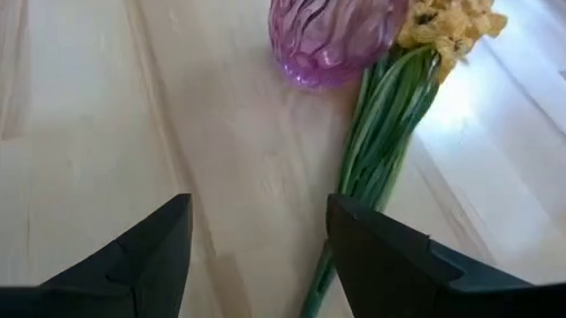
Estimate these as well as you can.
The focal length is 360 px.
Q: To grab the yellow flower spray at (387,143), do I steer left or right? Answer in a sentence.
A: That's right.
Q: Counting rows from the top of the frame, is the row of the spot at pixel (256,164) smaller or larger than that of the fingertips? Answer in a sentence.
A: The row number is smaller for the spot at pixel (256,164).
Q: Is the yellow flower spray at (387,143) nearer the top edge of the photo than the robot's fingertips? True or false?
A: True.
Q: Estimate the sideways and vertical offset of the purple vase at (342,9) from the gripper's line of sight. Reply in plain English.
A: 3.3 cm to the right and 5.8 cm up to line up with the purple vase at (342,9).
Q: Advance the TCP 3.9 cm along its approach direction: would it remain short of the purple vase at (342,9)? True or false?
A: True.
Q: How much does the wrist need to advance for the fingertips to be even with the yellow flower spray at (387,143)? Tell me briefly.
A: Close to 5.8 cm.
